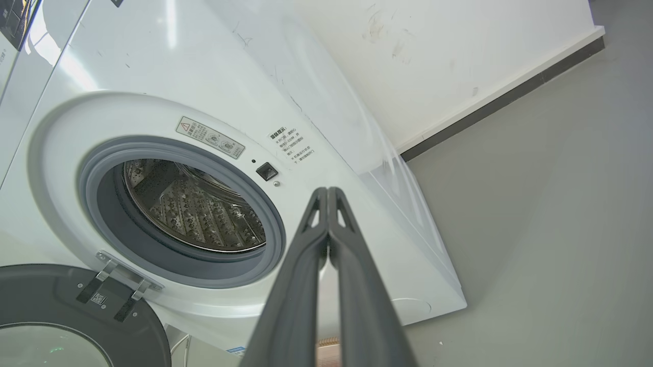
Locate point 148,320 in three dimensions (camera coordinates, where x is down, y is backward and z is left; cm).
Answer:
(28.9, -50.0, 36.3)

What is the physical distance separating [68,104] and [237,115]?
212 millimetres

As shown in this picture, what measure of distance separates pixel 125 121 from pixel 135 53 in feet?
0.340

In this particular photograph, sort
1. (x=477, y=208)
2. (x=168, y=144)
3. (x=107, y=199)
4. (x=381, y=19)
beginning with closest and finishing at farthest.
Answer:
(x=168, y=144), (x=107, y=199), (x=477, y=208), (x=381, y=19)

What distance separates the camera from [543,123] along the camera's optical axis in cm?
69.6

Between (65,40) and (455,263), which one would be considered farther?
(455,263)

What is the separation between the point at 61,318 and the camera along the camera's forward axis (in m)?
0.414

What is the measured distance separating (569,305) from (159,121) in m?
0.695

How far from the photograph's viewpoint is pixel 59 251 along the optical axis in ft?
1.496

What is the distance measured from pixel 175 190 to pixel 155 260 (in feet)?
1.002

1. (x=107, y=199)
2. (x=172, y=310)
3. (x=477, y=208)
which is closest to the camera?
(x=107, y=199)

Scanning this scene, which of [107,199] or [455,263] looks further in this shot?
[455,263]

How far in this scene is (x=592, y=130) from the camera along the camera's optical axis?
586 millimetres

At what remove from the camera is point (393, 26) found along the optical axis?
2.455ft

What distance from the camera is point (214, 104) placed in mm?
272

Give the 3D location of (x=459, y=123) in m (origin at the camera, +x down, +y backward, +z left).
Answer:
(-0.202, -0.889, -0.477)

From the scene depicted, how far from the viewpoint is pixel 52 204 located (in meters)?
0.408

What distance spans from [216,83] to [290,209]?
7.83 inches

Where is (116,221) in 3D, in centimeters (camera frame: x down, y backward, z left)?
(7.7, -45.4, 38.8)

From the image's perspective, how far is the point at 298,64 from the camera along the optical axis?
361 mm

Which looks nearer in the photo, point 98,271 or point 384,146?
point 98,271

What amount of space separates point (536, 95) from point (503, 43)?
203 millimetres

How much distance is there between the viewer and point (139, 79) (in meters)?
0.261
